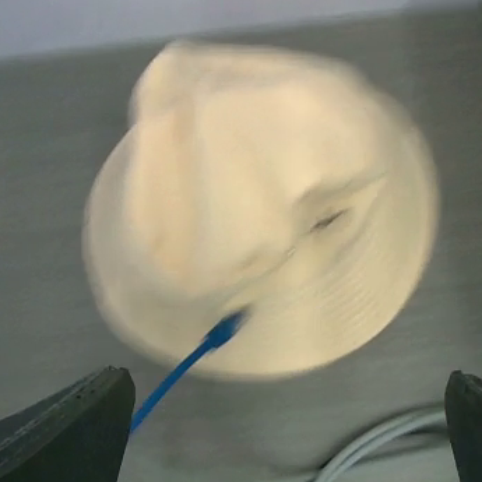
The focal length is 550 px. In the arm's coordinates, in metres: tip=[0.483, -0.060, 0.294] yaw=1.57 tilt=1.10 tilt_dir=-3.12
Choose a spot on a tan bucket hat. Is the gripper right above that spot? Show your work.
Tan bucket hat: pixel (266, 186)
Where the gripper would land: (308, 415)
Error right in the image ≈ -0.019 m
Error up in the image ≈ 0.118 m
Image right, in the arm's axes = (cos(yaw), sin(yaw)) = (cos(1.57), sin(1.57)) = (0.001, 1.000)
Image up, in the arm's axes = (-sin(yaw), cos(yaw)) = (-1.000, 0.001)
Move = error right × image right + error up × image up = -0.019 × (0.001, 1.000) + 0.118 × (-1.000, 0.001) = (-0.118, -0.019) m
Target = tip + move = (0.483, -0.060) + (-0.118, -0.019) = (0.365, -0.079) m
Distance to move = √((-0.118)² + (-0.019)²) = 0.120 m
Lined up (within 0.02 m)? 0.120 ≥ 0.02, so no
